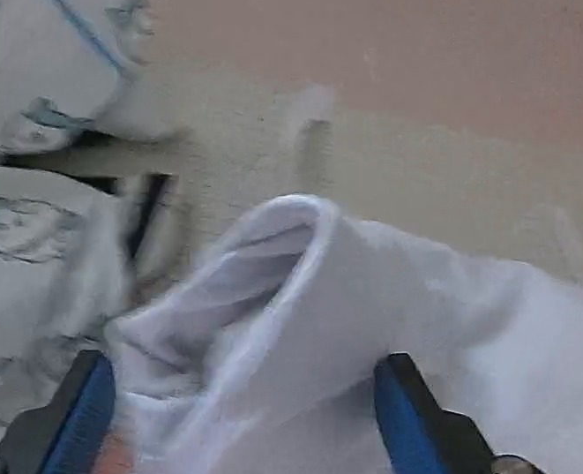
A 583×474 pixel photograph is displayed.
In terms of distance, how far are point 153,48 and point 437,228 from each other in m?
0.19

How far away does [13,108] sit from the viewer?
188 mm

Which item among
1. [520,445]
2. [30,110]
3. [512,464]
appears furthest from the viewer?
[30,110]

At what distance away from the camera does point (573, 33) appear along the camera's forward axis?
34.9 cm

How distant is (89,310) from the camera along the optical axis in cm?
17.4

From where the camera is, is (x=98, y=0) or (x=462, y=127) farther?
(x=462, y=127)

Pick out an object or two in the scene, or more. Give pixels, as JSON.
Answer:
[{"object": "white garment", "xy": [557, 373]}]

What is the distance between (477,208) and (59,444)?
0.806 feet

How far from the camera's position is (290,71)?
0.31 metres

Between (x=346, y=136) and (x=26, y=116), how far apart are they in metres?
0.17

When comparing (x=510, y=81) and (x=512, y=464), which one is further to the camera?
(x=510, y=81)

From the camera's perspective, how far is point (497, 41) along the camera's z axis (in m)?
0.34

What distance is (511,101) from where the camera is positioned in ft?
1.06

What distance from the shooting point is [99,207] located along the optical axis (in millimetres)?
191

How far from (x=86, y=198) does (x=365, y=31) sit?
0.723 feet

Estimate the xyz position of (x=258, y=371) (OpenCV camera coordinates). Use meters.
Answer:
(-0.006, 0.027, 0.105)

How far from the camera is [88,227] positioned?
7.27 inches

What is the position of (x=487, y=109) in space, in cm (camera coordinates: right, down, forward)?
(12.3, -7.8, 31.7)
